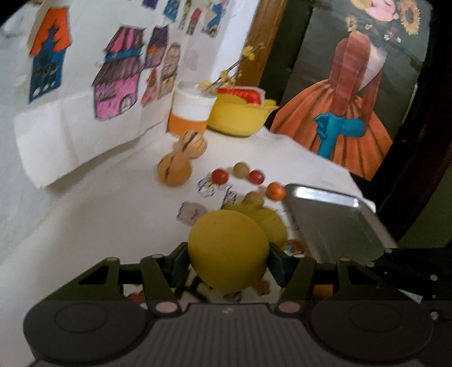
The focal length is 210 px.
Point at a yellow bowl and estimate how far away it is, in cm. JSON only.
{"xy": [234, 117], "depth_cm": 44.0}
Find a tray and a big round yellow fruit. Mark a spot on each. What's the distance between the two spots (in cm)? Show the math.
Tray: at (336, 224), depth ≈ 30.5 cm
Big round yellow fruit: at (228, 246), depth ≈ 12.3 cm
Offset across the image ≈ 17.6 cm
Depth offset = 30.5 − 12.3 = 18.2 cm
Total distance = √(offset across the image² + depth offset²) = √(17.6² + 18.2²) = 25.3 cm
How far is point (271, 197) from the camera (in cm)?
30.7
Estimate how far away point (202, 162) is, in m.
0.346
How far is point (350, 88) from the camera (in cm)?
68.8
